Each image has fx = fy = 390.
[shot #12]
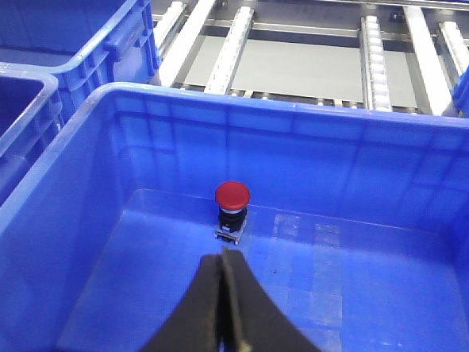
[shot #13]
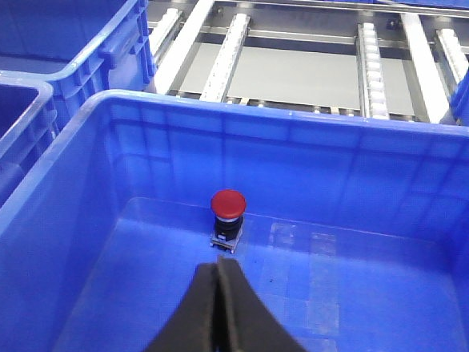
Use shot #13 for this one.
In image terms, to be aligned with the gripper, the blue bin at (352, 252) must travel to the left.
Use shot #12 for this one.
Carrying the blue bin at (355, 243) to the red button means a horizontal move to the left in the frame.
